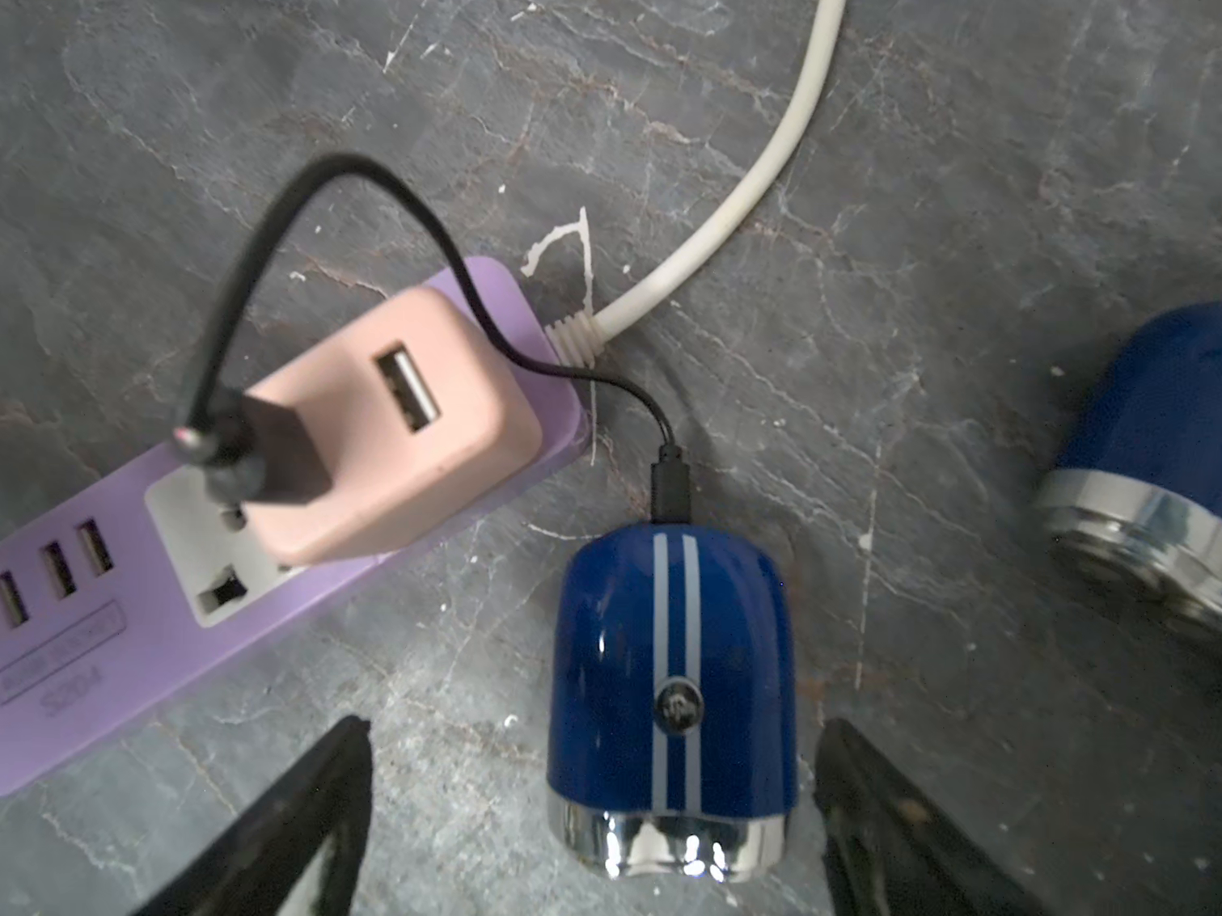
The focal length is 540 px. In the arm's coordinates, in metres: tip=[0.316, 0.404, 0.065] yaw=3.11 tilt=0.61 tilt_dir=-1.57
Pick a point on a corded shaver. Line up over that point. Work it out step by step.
Corded shaver: pixel (672, 685)
Spot straight below the gripper: (606, 704)
Offset right in the picture ~ 0.014 m
Offset up in the picture ~ 0.003 m
Picture right, in the arm's axes = (cos(yaw), sin(yaw)) = (cos(3.11), sin(3.11)) = (-1.000, 0.032)
Picture up, in the arm's axes = (-sin(yaw), cos(yaw)) = (-0.032, -1.000)
Move = offset right * picture right + offset up * picture up = 0.014 * (-1.000, 0.032) + 0.003 * (-0.032, -1.000) = (-0.014, -0.003) m
Goal = tip + move = (0.316, 0.404) + (-0.014, -0.003) = (0.302, 0.401) m
Length of the move = sqrt((-0.014)**2 + (-0.003)**2) = 0.014 m
Lined up before moving (within 0.02 m)? 0.014 < 0.02, so yes
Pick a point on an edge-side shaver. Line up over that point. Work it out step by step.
Edge-side shaver: pixel (1213, 483)
Spot straight below the gripper: (606, 704)
Offset right in the picture ~ 0.127 m
Offset up in the picture ~ 0.044 m
Picture right, in the arm's axes = (cos(yaw), sin(yaw)) = (cos(3.11), sin(3.11)) = (-1.000, 0.032)
Picture up, in the arm's axes = (-sin(yaw), cos(yaw)) = (-0.032, -1.000)
Move = offset right * picture right + offset up * picture up = 0.127 * (-1.000, 0.032) + 0.044 * (-0.032, -1.000) = (-0.128, -0.040) m
Goal = tip + move = (0.316, 0.404) + (-0.128, -0.040) = (0.188, 0.364) m
Length of the move = sqrt((-0.128)**2 + (-0.040)**2) = 0.134 m
Lined up before moving (within 0.02 m)? 0.134 >= 0.02, so no
